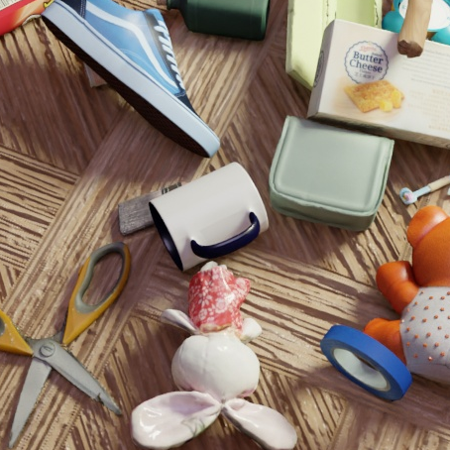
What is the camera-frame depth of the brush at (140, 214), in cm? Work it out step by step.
Edges: (117, 217), (240, 166)
True size across the line of sight ≈ 14.3 cm
Size in pixels = √((240 - 117)² + (217 - 166)²) = 133 px
Focal length ≈ 910 px
Distance from the camera = focal length × true size / size in pixels = 910 × 14.3 / 133 = 97.8 cm
